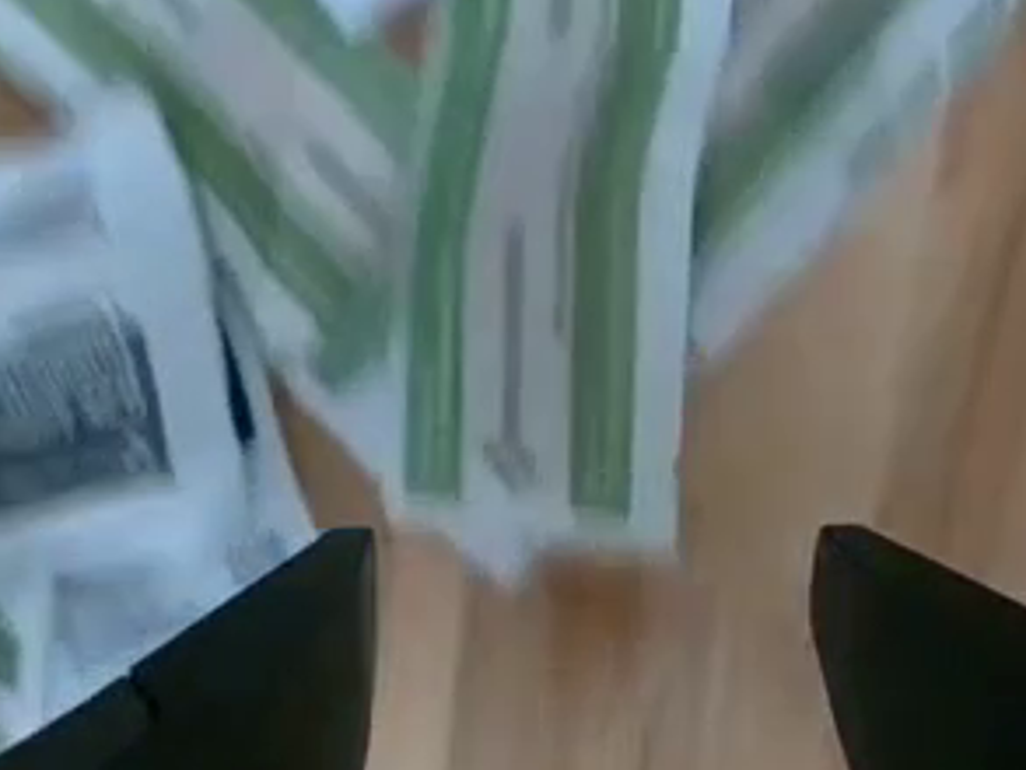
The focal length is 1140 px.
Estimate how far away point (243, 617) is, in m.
0.08
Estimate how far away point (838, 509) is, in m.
0.12
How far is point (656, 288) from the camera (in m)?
0.12
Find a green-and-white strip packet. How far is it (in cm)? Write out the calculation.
Location: (590, 5)
Opposite edges: (426, 136), (695, 164)
Span in the image = √((695 − 426)² + (164 − 136)²) = 270 px
Physical span ≈ 3.1 cm
Depth = focal length × physical span / span in the image = 1140 × 3.1 / 270 = 13.1 cm
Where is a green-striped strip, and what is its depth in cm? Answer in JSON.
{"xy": [470, 40], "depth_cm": 12.8}
